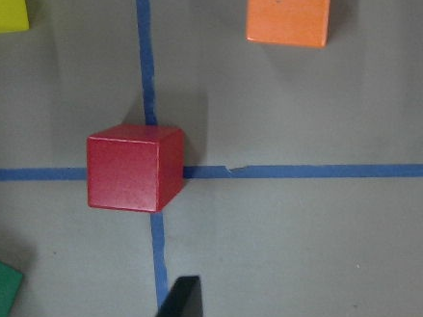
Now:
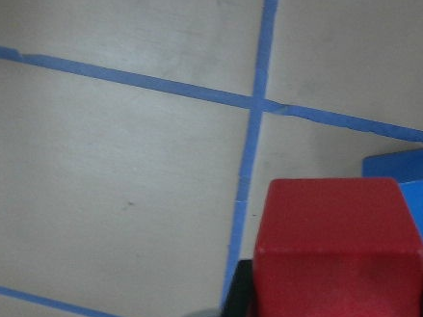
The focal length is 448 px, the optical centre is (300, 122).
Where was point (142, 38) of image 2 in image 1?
[356, 127]
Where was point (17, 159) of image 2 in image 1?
[225, 283]
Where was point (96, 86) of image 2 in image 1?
[311, 186]
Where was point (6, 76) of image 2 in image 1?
[213, 196]
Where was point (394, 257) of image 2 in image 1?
out of view
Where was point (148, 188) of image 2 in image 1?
[373, 284]
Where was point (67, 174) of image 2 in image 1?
[282, 289]
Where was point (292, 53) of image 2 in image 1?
out of view
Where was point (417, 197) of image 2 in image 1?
out of view
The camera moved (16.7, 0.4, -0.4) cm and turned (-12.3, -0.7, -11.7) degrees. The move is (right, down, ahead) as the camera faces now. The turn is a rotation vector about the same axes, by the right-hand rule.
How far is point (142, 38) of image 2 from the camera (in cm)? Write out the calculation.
Same point in image 1: (356, 127)
Lens distortion: small
Without the rotation = (356, 127) rotated by (12.3, 0.7, 11.7) degrees = (370, 42)
Parallax in x = 370 − 142 = 228 px
Pixels from centre = 370 − 300 = 70 px
Depth = (focal length × move right − pixels from centre × move ahead) / parallax = (448 × 16.7 − 70 × (-0.4)) / 228 = (7481.6 − (-28)) / 228 = 7509.6 / 228 = 32.9 cm
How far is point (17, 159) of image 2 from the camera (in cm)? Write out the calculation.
Same point in image 1: (225, 283)
Lens distortion: small
Without the rotation = (225, 283) rotated by (12.3, 0.7, 11.7) degrees = (214, 164)
Parallax in x = 214 − 17 = 197 px
Pixels from centre = 214 − 300 = -86 px
Depth = (focal length × move right − pixels from centre × move ahead) / parallax = (448 × 16.7 − (-86) × (-0.4)) / 197 = (7481.6 − 34.4) / 197 = 7447.2 / 197 = 37.8 cm
